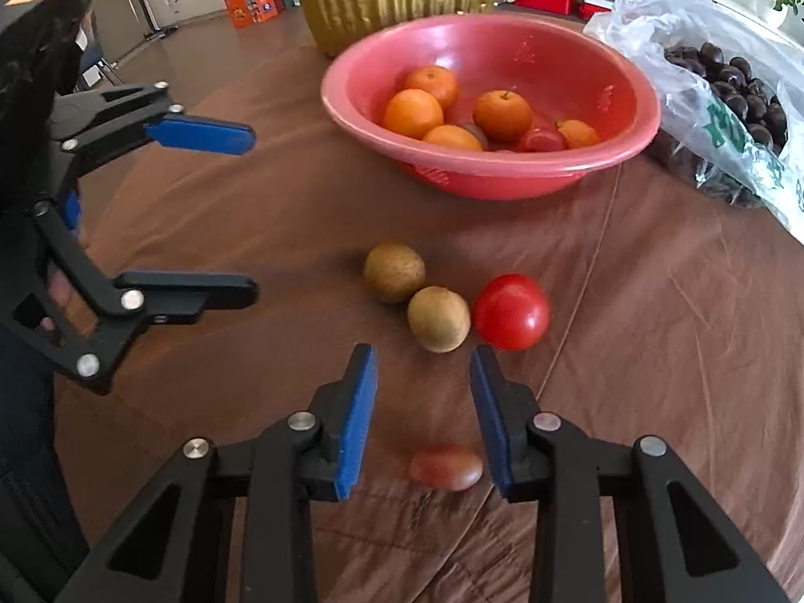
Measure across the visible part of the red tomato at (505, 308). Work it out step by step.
Physical span: about 3.0 cm
Opposite edges: (483, 287), (539, 339)
Apparent span = sqrt((539 - 483)^2 + (339 - 287)^2) = 76 px
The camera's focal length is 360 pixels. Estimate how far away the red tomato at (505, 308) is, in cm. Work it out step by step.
Distance from the camera = focal length * physical span / apparent span = 360 * 3.0 / 76 = 14.2 cm
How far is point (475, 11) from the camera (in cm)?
27.7
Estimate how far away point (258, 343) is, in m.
0.157
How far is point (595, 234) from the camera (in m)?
0.175
